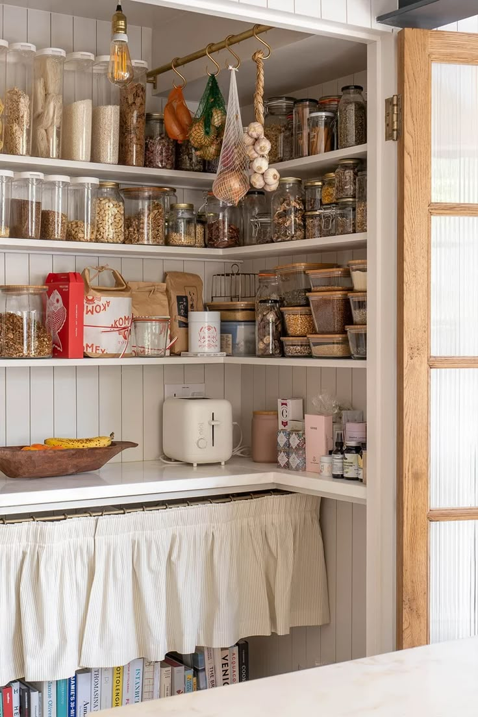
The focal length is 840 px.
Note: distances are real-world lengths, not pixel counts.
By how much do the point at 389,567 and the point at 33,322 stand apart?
1.43 m

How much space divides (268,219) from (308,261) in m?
0.25

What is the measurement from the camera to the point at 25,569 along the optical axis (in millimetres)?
2621

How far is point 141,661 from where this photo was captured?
2.90 meters

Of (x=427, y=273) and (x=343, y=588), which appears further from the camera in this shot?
(x=343, y=588)

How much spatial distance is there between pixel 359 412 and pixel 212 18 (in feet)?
5.08

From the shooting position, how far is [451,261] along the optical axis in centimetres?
253

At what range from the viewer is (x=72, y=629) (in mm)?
2666

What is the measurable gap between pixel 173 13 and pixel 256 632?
2.31 m

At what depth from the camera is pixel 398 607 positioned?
2529 millimetres

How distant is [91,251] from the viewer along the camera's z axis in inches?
123

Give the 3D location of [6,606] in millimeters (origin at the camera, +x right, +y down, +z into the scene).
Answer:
(-717, 765, 2609)

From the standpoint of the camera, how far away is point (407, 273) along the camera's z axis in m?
2.49

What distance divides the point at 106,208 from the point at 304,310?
0.81 meters

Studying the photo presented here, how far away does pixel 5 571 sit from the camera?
2607mm

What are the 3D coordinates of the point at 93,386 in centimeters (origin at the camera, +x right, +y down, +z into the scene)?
(-57, 11, 331)

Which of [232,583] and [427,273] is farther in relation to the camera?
[232,583]

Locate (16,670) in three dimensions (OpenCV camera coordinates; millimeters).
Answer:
(-690, 968, 2619)

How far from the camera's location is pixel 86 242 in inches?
118

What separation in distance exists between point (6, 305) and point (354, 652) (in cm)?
176

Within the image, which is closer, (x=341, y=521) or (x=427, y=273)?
(x=427, y=273)
